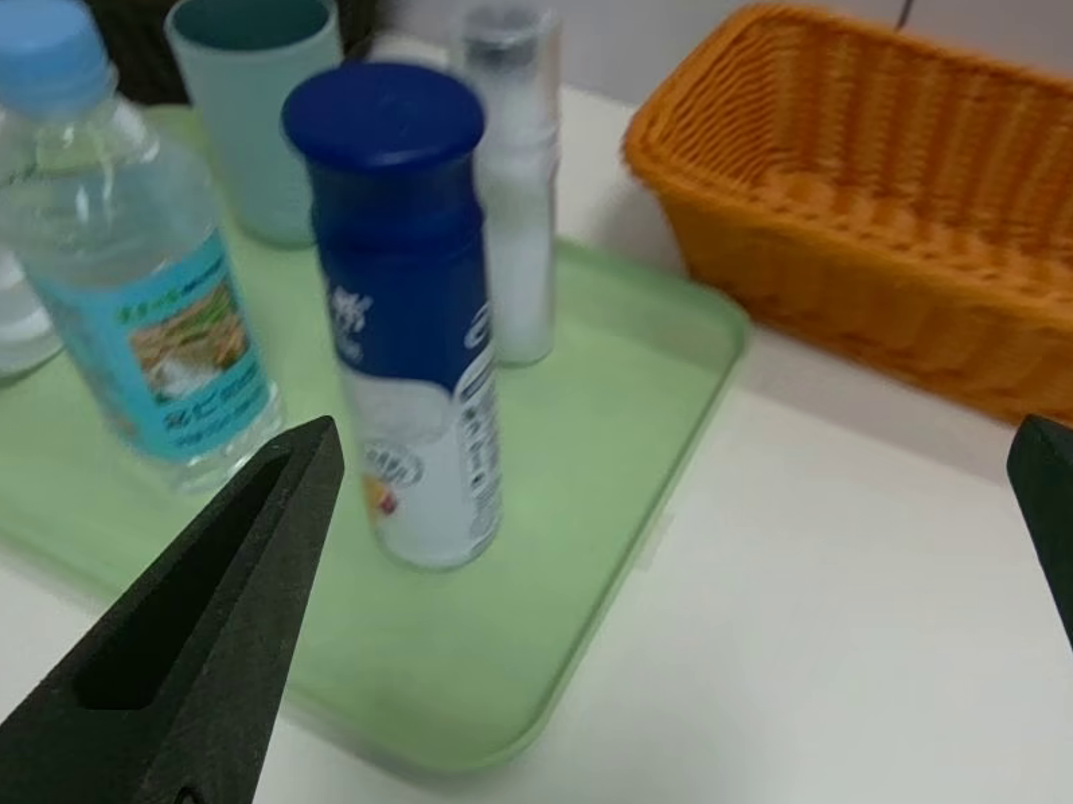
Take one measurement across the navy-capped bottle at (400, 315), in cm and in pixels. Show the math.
Real size ≈ 4.3 cm
Endpoints: (332, 331), (486, 296)
Size in pixels = sqrt((486 - 332)^2 + (331 - 296)^2) = 158 px
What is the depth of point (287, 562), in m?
0.098
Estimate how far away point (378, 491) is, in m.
0.295
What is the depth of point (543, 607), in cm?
32.6
